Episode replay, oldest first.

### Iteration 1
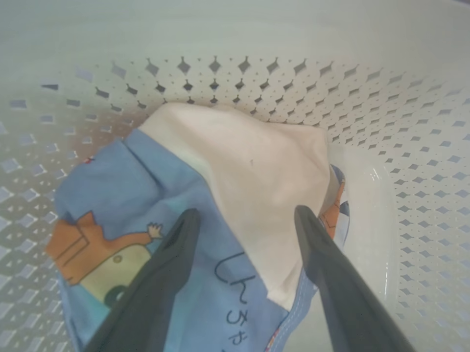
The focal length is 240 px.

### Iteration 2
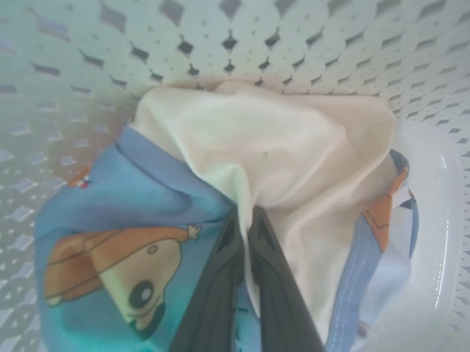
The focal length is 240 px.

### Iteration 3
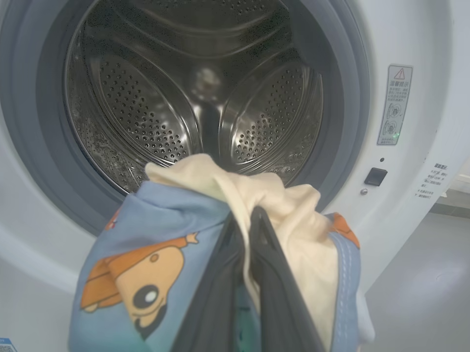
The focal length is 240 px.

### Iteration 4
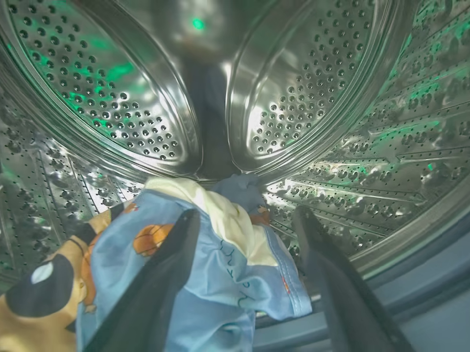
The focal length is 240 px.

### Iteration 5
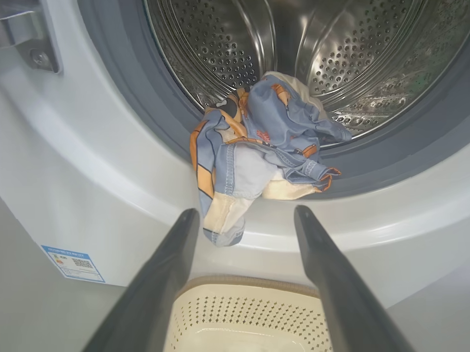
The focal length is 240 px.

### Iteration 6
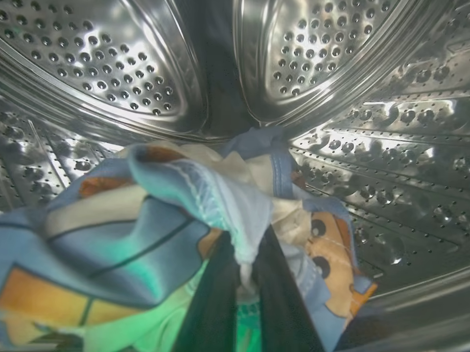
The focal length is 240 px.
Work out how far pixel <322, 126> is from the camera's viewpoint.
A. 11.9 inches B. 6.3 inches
A. 11.9 inches
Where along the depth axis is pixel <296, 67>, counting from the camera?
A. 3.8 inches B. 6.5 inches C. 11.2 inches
C. 11.2 inches
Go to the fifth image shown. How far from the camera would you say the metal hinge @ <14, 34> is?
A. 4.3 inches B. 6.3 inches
B. 6.3 inches
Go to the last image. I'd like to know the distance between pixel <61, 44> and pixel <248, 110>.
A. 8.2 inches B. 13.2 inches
A. 8.2 inches
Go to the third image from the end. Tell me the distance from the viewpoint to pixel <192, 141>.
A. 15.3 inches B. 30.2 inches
A. 15.3 inches
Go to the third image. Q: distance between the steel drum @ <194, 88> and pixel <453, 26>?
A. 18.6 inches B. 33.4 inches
A. 18.6 inches
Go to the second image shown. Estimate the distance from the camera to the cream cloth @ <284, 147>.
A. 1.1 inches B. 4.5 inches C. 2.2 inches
B. 4.5 inches
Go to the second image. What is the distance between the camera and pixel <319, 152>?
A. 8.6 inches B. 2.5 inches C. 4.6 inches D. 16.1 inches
C. 4.6 inches
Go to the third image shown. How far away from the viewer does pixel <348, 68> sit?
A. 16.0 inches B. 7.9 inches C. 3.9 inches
B. 7.9 inches
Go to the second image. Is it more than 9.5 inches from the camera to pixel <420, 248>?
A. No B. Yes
A. No
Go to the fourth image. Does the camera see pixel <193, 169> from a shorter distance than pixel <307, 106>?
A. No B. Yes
A. No
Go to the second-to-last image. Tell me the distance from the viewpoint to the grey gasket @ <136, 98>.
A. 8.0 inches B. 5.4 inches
A. 8.0 inches
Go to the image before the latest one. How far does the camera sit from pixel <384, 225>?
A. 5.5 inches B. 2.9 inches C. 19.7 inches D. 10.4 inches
D. 10.4 inches
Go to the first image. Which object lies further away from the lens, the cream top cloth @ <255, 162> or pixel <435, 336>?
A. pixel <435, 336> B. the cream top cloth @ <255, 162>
A. pixel <435, 336>
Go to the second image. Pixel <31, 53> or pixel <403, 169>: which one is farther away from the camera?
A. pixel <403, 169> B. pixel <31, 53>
A. pixel <403, 169>
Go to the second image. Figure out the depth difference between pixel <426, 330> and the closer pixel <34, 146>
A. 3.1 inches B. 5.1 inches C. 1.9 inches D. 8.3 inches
C. 1.9 inches
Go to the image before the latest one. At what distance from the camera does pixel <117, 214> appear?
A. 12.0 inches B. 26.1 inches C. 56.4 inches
A. 12.0 inches
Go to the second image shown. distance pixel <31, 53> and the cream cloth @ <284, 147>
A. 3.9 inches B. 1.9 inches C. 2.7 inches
A. 3.9 inches
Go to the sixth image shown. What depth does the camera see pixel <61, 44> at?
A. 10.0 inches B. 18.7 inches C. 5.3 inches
A. 10.0 inches
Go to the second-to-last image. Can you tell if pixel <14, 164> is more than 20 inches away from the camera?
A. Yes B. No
B. No
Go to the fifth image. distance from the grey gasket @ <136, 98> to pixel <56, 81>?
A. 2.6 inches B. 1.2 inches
A. 2.6 inches
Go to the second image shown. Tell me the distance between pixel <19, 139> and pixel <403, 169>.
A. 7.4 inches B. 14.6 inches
A. 7.4 inches
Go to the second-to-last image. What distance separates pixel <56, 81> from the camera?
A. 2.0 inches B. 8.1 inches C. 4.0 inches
B. 8.1 inches
